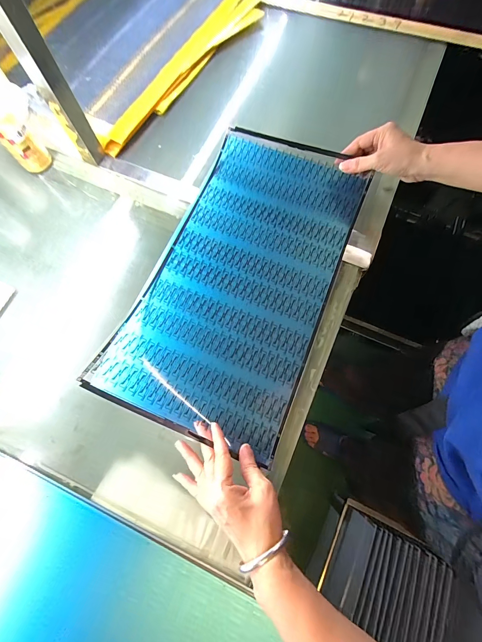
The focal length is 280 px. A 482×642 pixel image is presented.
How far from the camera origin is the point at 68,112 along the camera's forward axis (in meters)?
0.42

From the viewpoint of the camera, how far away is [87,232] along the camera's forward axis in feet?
1.52

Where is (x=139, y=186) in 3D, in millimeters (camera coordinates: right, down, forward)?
(-179, -237, 496)

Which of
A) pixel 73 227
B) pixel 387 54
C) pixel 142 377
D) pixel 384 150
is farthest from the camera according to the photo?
pixel 387 54

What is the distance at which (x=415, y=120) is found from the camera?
3.141 ft

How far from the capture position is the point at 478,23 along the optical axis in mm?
1164

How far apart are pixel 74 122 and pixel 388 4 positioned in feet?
3.62

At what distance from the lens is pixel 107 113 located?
543 mm

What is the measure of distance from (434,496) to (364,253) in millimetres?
379

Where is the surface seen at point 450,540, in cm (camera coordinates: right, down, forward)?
(28.8, 30.2, 38.6)

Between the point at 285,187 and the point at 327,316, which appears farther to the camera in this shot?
the point at 285,187

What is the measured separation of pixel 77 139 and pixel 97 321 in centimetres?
31.0

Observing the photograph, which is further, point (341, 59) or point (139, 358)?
point (341, 59)

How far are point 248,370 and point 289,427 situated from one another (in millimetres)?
94

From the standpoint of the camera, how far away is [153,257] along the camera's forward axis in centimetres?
44.9

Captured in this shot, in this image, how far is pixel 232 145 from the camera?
1.644 feet

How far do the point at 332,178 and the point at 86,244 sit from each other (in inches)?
16.62

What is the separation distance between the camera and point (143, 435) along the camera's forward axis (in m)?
0.41

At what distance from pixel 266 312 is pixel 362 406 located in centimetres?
83.2

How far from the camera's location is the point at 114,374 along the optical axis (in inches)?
13.84

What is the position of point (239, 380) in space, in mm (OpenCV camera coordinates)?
(-2, 83, 392)

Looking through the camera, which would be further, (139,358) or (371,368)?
(371,368)

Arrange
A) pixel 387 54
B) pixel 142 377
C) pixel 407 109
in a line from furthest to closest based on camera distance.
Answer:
pixel 407 109 > pixel 387 54 > pixel 142 377
